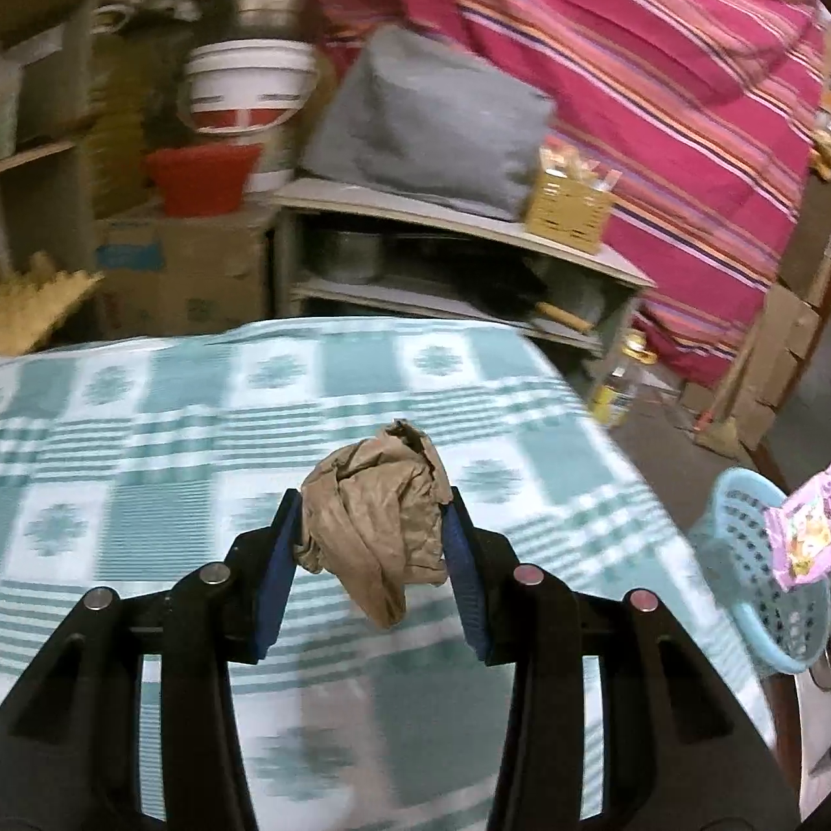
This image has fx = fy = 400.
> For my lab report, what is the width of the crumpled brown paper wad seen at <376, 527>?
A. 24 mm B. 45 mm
B. 45 mm
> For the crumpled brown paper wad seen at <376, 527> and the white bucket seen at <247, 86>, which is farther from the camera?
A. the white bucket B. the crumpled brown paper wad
A. the white bucket
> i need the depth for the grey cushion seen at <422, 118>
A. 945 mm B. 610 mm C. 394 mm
B. 610 mm
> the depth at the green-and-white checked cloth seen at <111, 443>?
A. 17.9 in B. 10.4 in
B. 10.4 in
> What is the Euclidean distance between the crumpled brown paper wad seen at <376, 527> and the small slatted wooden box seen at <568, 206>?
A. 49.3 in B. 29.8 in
B. 29.8 in
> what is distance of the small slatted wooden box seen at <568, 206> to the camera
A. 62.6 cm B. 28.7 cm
A. 62.6 cm
